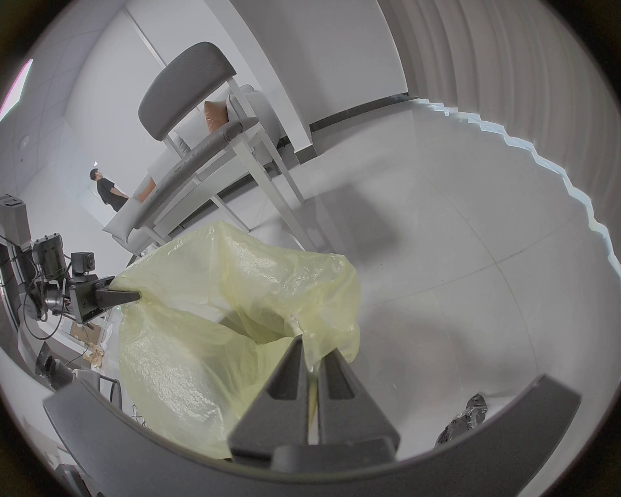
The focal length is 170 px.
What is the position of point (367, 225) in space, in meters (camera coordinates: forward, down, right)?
(0.552, -0.081, 0.193)

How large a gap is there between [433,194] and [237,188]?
4.879ft

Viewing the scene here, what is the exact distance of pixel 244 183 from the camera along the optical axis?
4.696 ft

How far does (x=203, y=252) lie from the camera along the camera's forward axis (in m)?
0.196

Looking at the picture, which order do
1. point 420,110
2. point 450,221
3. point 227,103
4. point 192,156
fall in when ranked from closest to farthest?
point 192,156
point 450,221
point 227,103
point 420,110

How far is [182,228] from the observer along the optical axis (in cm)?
157.0

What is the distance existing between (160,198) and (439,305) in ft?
2.190

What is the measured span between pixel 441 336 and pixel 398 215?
383mm

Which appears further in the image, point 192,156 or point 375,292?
point 375,292

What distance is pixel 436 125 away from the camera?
769 mm

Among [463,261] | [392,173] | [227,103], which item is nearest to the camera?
[463,261]

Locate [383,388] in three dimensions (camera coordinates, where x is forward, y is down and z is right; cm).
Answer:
(27.7, 29.5, 15.6)

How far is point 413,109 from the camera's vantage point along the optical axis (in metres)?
1.057

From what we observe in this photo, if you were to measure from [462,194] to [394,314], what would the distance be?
1.598ft

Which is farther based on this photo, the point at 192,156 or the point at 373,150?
the point at 373,150

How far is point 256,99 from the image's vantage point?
107.3cm

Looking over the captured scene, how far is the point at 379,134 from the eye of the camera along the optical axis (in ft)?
3.091

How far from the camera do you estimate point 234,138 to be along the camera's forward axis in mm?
254

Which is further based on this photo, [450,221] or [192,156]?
[450,221]

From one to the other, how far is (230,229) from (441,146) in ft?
3.309

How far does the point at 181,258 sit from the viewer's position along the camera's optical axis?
0.190m

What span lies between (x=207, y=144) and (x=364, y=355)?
0.531 meters

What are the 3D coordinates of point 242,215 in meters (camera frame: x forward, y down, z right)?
(1.028, -0.220, -0.438)
